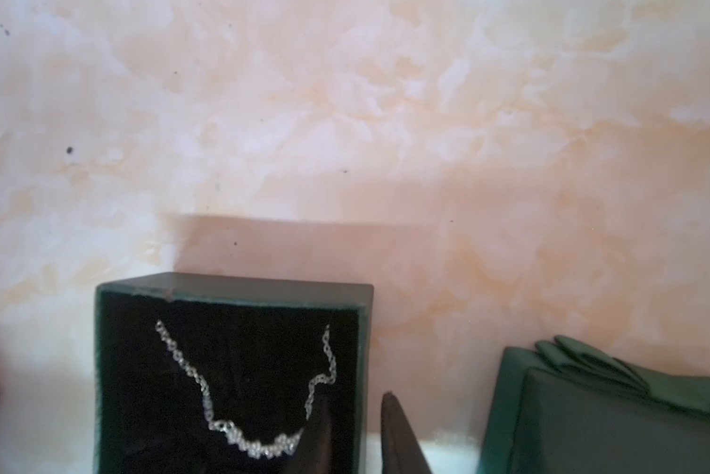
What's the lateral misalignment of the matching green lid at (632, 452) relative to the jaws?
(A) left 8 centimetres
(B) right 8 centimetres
(B)
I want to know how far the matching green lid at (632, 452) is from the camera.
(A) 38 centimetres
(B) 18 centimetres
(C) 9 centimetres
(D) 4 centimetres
(C)
